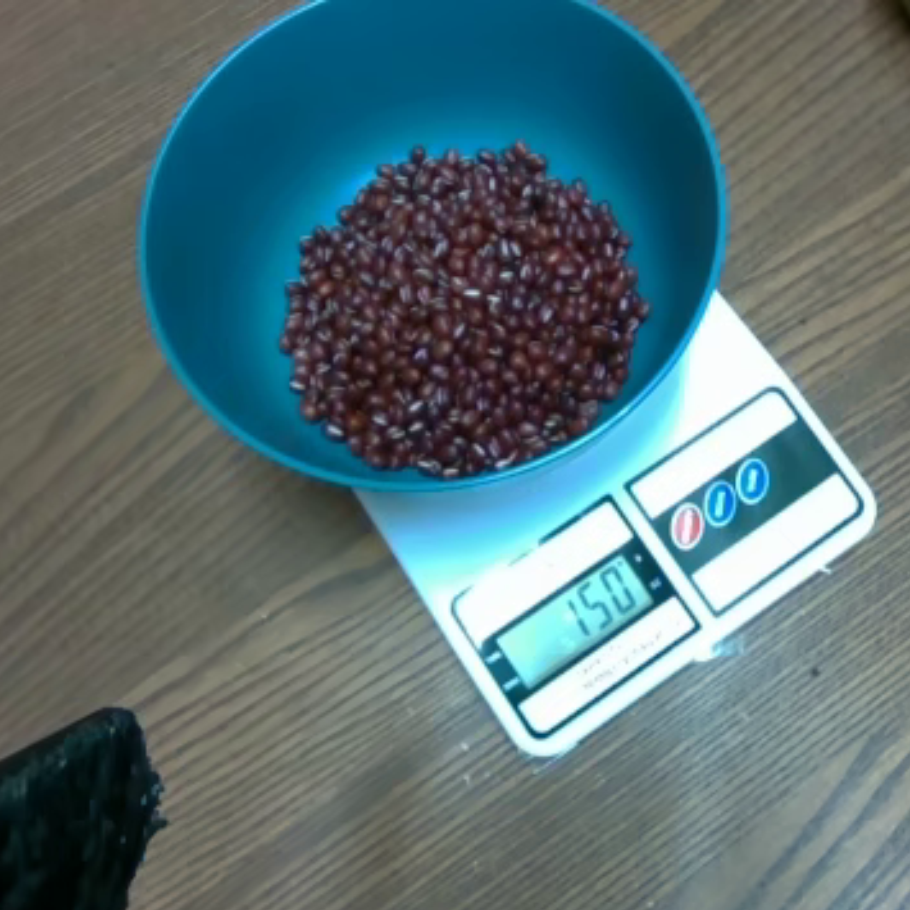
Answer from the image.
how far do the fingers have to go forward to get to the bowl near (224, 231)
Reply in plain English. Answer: 20.6 centimetres more.
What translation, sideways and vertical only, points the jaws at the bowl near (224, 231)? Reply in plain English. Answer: 11.0 centimetres to the left and 2.1 centimetres up to line up with the bowl near (224, 231).
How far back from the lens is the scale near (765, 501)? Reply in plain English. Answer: Around 29.6 centimetres.
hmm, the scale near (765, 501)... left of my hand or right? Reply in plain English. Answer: Right for the scale near (765, 501).
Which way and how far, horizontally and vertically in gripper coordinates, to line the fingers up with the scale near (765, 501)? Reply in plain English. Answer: The alignment correction needed for the scale near (765, 501) in the gripper's frame is 7.3 centimetres to the right and 7.0 centimetres down.
